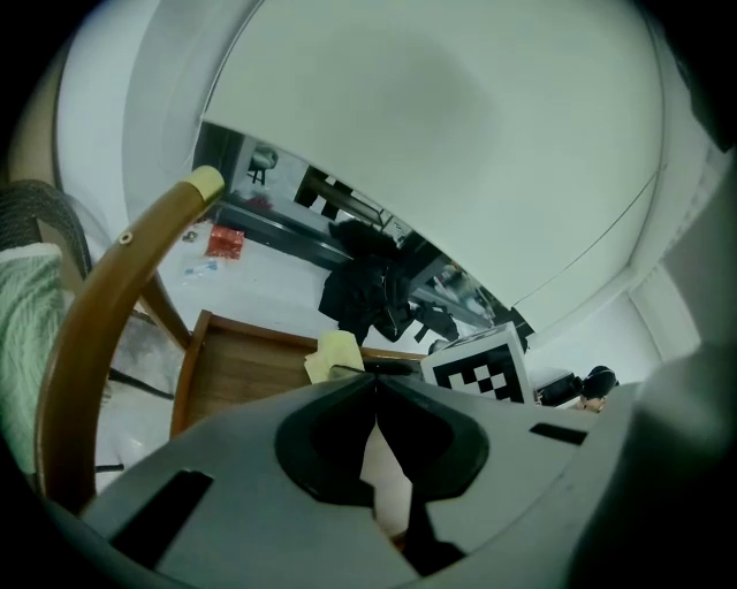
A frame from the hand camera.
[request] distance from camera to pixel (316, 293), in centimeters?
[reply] 62.5 centimeters.
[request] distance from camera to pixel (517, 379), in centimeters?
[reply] 8.5 centimeters.
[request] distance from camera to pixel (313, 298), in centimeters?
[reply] 60.7 centimeters.
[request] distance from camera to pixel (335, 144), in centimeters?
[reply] 32.3 centimeters.
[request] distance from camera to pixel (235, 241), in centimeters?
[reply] 50.6 centimeters.
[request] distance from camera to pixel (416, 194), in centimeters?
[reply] 43.7 centimeters.
